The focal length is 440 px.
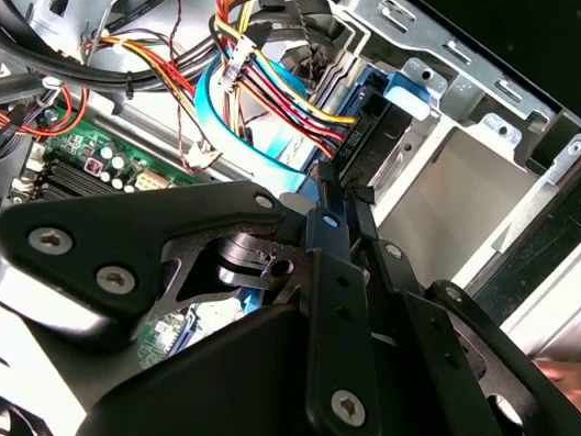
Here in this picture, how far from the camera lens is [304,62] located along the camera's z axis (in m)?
0.28

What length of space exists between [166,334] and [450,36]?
0.33 m

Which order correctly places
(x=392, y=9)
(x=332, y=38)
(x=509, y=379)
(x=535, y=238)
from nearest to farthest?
(x=509, y=379) → (x=392, y=9) → (x=535, y=238) → (x=332, y=38)

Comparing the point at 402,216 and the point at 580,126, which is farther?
the point at 402,216

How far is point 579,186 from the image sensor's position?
15.1cm

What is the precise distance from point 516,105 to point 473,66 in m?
0.02

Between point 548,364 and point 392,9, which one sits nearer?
point 392,9

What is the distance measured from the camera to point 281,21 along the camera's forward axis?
0.23m

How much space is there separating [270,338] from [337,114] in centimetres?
11.0

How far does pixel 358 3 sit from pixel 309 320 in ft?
0.34

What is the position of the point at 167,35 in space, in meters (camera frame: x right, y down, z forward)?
(-0.081, -0.121, 0.292)

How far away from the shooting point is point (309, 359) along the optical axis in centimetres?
7.0

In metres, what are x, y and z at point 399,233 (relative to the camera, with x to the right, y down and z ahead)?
(0.078, 0.011, 0.307)

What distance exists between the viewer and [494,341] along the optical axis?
4.17 inches

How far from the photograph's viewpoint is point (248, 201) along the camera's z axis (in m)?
0.11

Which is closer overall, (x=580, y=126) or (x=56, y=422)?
(x=56, y=422)

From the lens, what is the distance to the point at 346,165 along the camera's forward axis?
169mm

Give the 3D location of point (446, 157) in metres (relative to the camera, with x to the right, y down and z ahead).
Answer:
(0.106, -0.041, 0.290)

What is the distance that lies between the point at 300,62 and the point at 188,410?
25.2 cm

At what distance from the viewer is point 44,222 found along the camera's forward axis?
0.245 feet

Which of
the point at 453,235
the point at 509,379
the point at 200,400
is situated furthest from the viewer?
the point at 453,235

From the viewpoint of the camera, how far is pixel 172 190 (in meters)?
0.10

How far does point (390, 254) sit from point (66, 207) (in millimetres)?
81
